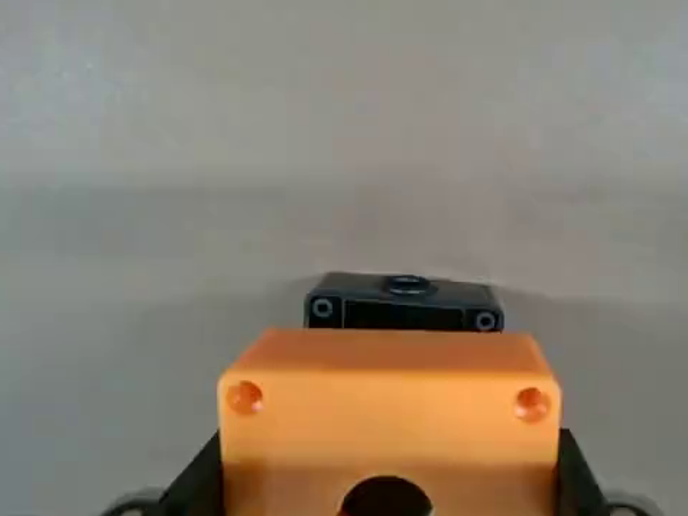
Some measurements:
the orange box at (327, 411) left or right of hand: left
